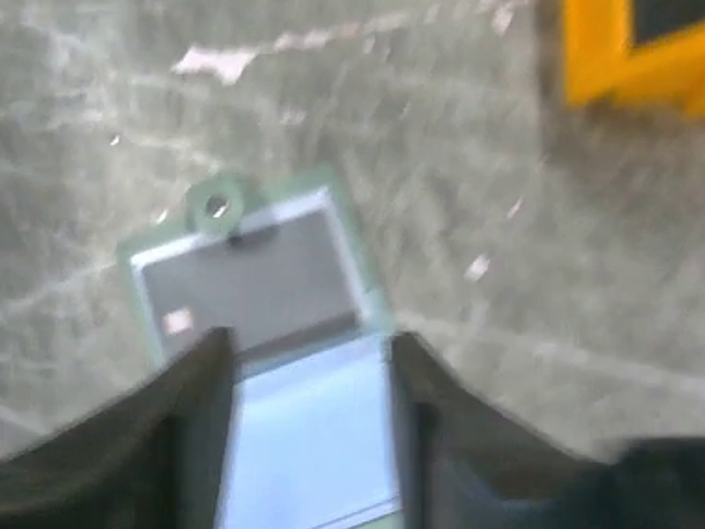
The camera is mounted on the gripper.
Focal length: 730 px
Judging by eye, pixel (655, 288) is 30.3 cm from the camera.
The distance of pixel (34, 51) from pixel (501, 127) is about 22.4 cm.
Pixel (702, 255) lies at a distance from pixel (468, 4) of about 14.8 cm.
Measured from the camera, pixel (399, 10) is 33.0 cm away.
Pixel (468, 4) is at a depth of 32.7 cm.
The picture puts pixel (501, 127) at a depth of 31.8 cm.
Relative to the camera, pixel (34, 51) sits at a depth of 34.5 cm.
